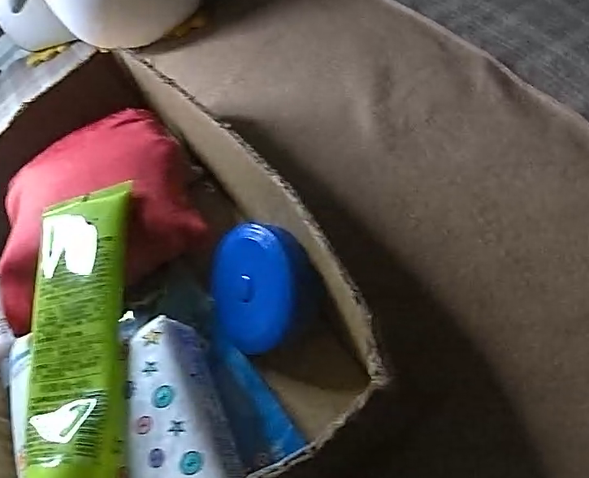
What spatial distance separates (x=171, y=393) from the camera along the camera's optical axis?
162 millimetres

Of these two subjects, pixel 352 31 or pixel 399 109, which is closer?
pixel 399 109

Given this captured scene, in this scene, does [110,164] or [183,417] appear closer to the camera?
[183,417]

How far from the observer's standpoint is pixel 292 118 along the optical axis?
0.945 feet

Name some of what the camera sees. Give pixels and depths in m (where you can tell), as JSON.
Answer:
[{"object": "blue round lid", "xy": [249, 286], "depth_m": 0.190}, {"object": "red pouch", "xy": [94, 187], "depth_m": 0.228}, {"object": "patterned pack", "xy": [176, 431], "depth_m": 0.155}, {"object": "cardboard box", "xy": [339, 292]}, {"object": "green tube", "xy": [75, 341], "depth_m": 0.175}]

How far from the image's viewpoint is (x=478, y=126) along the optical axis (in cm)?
24.8

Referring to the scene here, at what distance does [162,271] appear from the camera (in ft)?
0.749

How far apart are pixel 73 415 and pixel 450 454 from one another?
140 mm

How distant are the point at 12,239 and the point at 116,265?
77 millimetres

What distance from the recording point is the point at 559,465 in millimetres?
154

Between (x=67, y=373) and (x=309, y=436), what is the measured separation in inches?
3.76

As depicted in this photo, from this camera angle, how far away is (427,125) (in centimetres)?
25.7

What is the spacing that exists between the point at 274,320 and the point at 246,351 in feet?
0.073

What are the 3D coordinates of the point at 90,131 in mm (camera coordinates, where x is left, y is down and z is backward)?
(111, -66, -267)

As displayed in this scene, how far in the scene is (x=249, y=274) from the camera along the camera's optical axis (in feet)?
0.626

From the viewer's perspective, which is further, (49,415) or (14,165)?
(14,165)

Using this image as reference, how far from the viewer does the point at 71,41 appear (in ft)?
1.552

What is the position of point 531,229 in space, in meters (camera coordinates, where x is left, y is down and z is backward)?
(-0.107, -0.010, -0.209)
